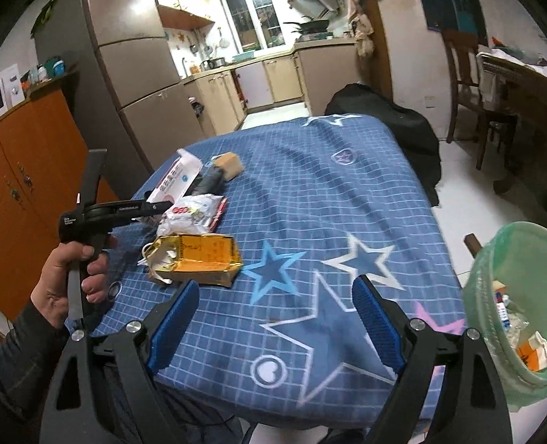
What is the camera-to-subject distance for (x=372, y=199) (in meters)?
0.25

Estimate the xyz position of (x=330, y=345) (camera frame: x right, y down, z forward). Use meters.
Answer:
(0.044, 0.097, 0.151)

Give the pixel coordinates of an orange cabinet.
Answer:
(30,166)

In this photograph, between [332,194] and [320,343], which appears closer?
[320,343]

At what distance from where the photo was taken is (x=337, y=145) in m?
0.36

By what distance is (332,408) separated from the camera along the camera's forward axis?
112mm

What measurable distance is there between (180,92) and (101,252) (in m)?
1.29

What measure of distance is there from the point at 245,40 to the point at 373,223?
3.86m

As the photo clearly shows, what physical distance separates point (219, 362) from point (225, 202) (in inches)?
8.38

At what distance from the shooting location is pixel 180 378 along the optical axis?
0.494ft

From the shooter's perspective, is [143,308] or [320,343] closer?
[320,343]

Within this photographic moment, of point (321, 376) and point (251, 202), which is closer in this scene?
point (321, 376)

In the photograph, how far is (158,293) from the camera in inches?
9.24

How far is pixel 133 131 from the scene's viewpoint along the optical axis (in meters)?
0.80

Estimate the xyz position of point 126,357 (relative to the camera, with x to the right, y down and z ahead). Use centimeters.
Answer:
(-4.9, 4.5, 5.1)

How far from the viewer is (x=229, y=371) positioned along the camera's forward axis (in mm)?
153

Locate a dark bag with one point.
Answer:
[393, 120]

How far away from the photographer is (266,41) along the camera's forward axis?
2661 millimetres

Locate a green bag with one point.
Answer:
(518, 303)

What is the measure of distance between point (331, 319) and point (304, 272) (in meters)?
0.06

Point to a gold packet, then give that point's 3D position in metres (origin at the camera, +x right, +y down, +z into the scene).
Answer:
[199,256], at (-0.080, 0.037, 0.228)
